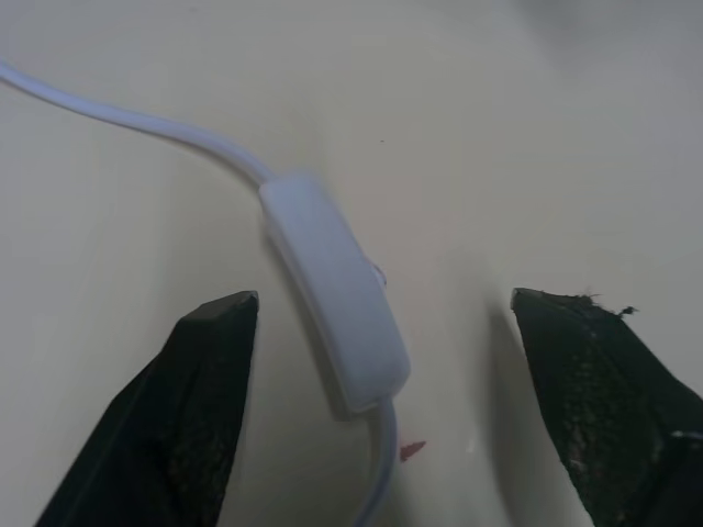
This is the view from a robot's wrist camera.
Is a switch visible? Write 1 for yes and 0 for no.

1

